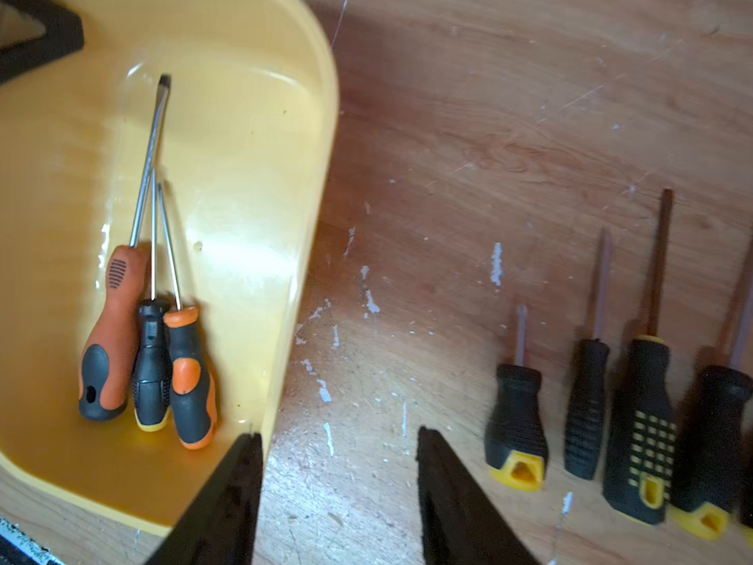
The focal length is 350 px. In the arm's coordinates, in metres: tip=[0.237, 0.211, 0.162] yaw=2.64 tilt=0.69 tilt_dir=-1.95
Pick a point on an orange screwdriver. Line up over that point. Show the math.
Orange screwdriver: at (110, 345)
Where the gripper would land: (364, 386)
Error right in the image ~ -0.150 m
Error up in the image ~ 0.025 m
Image right, in the arm's axes = (cos(yaw), sin(yaw)) = (cos(2.64), sin(2.64)) = (-0.877, 0.481)
Image up, in the arm's axes = (-sin(yaw), cos(yaw)) = (-0.481, -0.877)
Move = error right * image right + error up * image up = -0.150 * (-0.877, 0.481) + 0.025 * (-0.481, -0.877) = (0.120, -0.094) m
New position = tip + move = (0.237, 0.211) + (0.120, -0.094) = (0.357, 0.117) m
Length of the move = sqrt(0.120**2 + (-0.094)**2) = 0.152 m
Lined up to begin with (within 0.02 m)? 0.152 >= 0.02, so no
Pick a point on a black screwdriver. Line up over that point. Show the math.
Black screwdriver: at (586, 401)
Where the gripper would land: (364, 386)
Error right in the image ~ 0.132 m
Error up in the image ~ -0.004 m
Image right, in the arm's axes = (cos(yaw), sin(yaw)) = (cos(2.64), sin(2.64)) = (-0.877, 0.481)
Image up, in the arm's axes = (-sin(yaw), cos(yaw)) = (-0.481, -0.877)
Move = error right * image right + error up * image up = 0.132 * (-0.877, 0.481) + (-0.004) * (-0.481, -0.877) = (-0.114, 0.067) m
New position = tip + move = (0.237, 0.211) + (-0.114, 0.067) = (0.123, 0.278) m
Length of the move = sqrt((-0.114)**2 + 0.067**2) = 0.132 m
Lined up to begin with (within 0.02 m)? 0.132 >= 0.02, so no
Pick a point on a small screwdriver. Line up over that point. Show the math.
Small screwdriver: at (642, 428)
Where the gripper would land: (364, 386)
Error right in the image ~ 0.155 m
Error up in the image ~ -0.015 m
Image right, in the arm's axes = (cos(yaw), sin(yaw)) = (cos(2.64), sin(2.64)) = (-0.877, 0.481)
Image up, in the arm's axes = (-sin(yaw), cos(yaw)) = (-0.481, -0.877)
Move = error right * image right + error up * image up = 0.155 * (-0.877, 0.481) + (-0.015) * (-0.481, -0.877) = (-0.129, 0.088) m
New position = tip + move = (0.237, 0.211) + (-0.129, 0.088) = (0.108, 0.299) m
Length of the move = sqrt((-0.129)**2 + 0.088**2) = 0.156 m
Lined up to begin with (within 0.02 m)? 0.156 >= 0.02, so no
